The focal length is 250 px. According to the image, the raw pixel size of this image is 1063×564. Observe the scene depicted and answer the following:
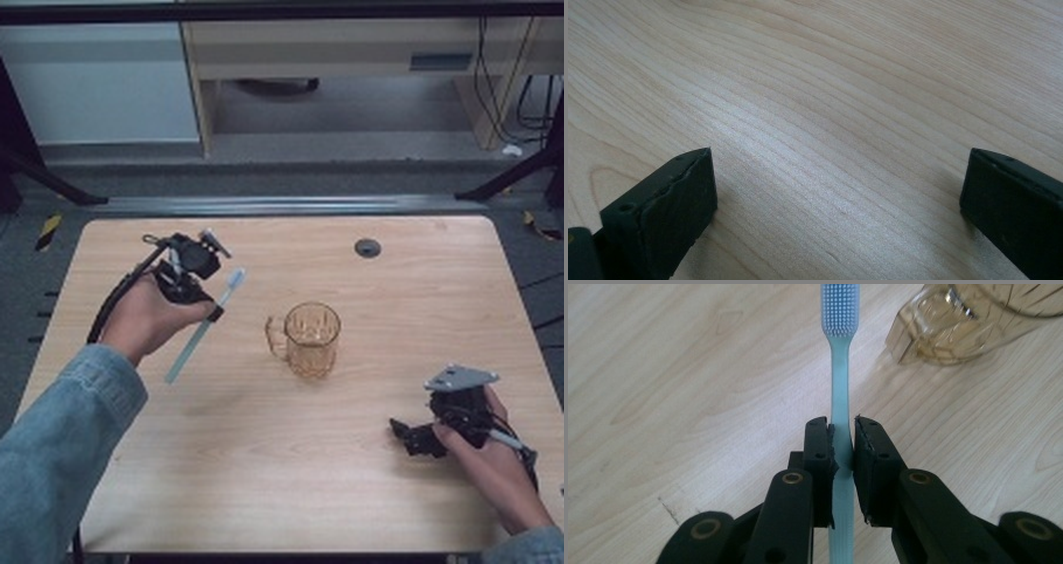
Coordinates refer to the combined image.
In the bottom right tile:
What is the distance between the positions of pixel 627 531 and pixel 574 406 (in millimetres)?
126

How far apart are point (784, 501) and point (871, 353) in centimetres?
19.2

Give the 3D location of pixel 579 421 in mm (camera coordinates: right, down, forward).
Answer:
(-217, -2, 231)

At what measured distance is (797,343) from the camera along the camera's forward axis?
230 millimetres

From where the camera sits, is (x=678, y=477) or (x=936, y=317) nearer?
(x=936, y=317)

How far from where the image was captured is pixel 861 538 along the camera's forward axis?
21.6 cm

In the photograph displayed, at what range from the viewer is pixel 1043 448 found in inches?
8.54

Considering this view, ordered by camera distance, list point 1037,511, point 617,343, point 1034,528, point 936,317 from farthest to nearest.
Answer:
1. point 617,343
2. point 1037,511
3. point 936,317
4. point 1034,528

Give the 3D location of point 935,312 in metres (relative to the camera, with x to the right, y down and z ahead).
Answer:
(0.066, -0.061, 0.138)

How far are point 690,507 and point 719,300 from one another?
0.190 metres

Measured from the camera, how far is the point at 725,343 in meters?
0.232

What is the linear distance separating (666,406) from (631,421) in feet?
0.116

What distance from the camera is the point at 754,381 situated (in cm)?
22.9

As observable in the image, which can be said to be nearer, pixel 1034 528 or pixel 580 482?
pixel 1034 528

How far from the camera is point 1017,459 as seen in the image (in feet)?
0.712

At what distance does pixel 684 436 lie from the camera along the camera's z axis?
0.227 m

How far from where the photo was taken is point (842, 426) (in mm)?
95
